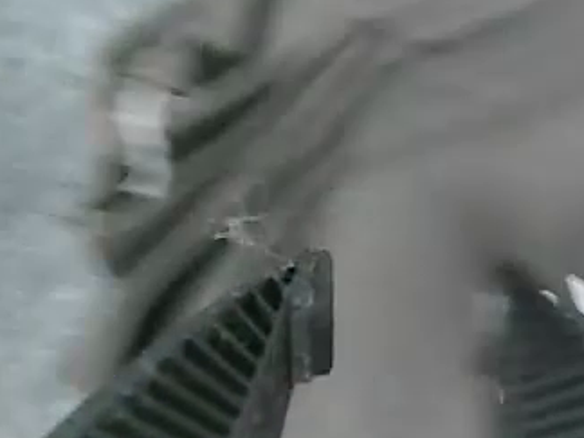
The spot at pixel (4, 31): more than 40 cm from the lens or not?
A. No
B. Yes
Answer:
A
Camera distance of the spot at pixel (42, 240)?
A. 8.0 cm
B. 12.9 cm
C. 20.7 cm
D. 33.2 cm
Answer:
C
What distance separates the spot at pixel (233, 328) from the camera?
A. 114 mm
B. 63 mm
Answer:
A
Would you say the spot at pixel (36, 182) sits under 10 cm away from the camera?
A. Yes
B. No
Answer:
B
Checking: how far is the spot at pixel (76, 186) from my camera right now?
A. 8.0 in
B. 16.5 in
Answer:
A
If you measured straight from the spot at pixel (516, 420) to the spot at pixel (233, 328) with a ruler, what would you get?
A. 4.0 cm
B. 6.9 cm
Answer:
A
